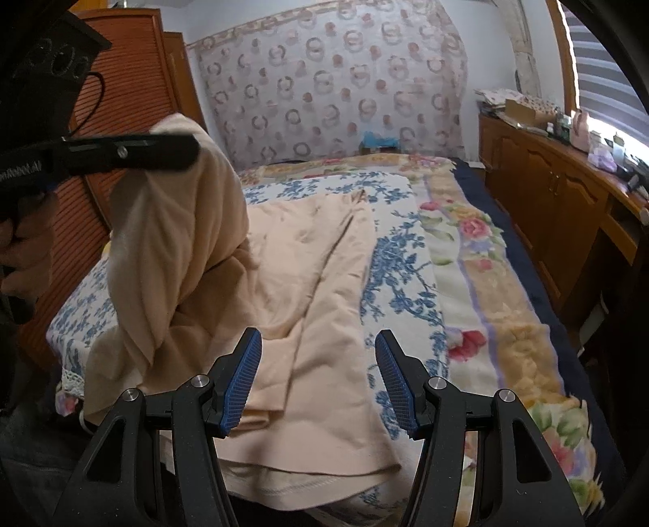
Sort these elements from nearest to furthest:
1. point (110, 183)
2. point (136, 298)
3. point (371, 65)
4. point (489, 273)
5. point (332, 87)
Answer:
point (136, 298)
point (489, 273)
point (110, 183)
point (371, 65)
point (332, 87)

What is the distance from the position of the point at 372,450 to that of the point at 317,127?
7.335 feet

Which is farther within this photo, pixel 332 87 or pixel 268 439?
pixel 332 87

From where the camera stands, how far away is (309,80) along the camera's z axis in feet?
5.396

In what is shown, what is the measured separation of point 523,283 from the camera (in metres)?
0.485

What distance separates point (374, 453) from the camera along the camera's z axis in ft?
0.374

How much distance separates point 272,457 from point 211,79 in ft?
8.657

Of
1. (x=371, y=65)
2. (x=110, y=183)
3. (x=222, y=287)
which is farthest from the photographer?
(x=371, y=65)

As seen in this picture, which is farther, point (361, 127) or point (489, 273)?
point (361, 127)

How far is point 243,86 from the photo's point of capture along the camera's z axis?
1731 mm

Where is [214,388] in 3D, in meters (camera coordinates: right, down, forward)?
(-0.035, 0.040, 0.072)

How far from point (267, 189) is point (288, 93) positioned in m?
1.848

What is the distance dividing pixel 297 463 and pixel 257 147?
243.4 cm

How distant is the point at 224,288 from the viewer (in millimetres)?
216

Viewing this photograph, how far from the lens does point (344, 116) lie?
1.811 metres

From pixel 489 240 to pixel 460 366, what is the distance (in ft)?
1.490

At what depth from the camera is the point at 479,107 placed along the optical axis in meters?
1.429

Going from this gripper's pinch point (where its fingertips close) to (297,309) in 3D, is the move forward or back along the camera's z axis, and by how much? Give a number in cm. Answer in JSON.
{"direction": "forward", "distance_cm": 7.1}

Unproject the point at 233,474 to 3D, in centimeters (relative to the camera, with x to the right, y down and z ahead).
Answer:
(-5.3, 13.0, 11.1)

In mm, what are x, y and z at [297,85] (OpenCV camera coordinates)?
(-166, -1535, 1685)

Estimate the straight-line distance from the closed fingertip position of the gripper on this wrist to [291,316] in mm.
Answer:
70

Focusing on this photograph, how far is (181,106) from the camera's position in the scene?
3.631 ft

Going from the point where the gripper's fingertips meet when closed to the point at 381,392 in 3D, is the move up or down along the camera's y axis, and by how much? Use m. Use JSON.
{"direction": "down", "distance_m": 0.047}

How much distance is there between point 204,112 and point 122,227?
2523 mm

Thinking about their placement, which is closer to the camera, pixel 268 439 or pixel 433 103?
pixel 268 439

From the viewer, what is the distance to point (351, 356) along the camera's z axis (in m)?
0.164

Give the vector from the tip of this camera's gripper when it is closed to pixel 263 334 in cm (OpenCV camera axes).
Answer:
(-4.2, 1.4, 5.5)
